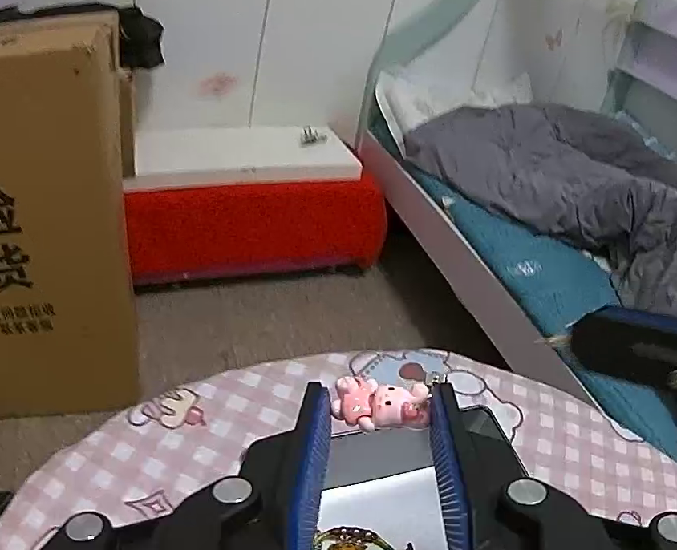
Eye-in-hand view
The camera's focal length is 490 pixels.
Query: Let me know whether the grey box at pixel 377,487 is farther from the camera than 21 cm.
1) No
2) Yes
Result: 2) Yes
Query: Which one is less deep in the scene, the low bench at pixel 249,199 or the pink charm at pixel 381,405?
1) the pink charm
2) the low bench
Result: 1) the pink charm
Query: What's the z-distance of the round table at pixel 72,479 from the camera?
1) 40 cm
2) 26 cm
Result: 2) 26 cm
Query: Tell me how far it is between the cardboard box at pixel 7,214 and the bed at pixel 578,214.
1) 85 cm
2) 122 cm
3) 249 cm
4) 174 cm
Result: 2) 122 cm
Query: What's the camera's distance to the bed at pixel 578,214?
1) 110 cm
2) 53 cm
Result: 1) 110 cm
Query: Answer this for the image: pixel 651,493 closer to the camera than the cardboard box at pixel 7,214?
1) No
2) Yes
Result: 2) Yes
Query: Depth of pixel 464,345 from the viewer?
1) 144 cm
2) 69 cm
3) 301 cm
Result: 1) 144 cm
